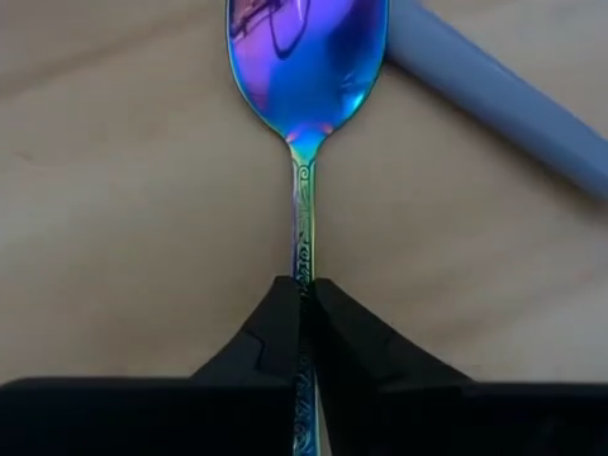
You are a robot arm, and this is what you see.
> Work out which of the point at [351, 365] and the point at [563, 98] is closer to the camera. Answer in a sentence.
The point at [351, 365] is closer.
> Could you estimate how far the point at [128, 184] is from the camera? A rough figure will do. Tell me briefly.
Maybe 10cm.
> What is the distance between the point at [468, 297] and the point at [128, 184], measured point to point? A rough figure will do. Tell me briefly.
Around 9cm, point to point.
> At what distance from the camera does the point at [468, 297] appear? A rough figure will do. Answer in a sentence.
The camera is 11cm from the point at [468, 297].
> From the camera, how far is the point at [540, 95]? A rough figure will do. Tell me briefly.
Estimated at 11cm.
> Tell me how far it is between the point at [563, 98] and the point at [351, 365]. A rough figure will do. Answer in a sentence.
That's roughly 9cm.
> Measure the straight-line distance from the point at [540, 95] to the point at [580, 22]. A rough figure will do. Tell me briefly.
Close to 3cm.
